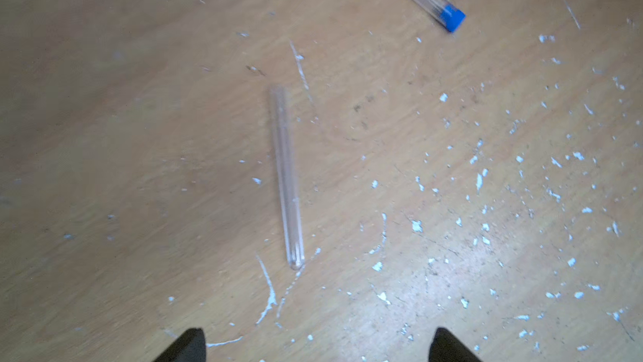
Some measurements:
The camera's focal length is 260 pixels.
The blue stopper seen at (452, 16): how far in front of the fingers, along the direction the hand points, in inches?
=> 8.8 inches
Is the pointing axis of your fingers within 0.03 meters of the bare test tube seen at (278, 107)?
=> no
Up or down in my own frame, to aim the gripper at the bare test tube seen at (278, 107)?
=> up
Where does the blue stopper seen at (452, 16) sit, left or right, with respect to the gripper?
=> right
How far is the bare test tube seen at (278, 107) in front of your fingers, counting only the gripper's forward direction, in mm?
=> 179 millimeters
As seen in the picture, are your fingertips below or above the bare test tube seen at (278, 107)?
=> below
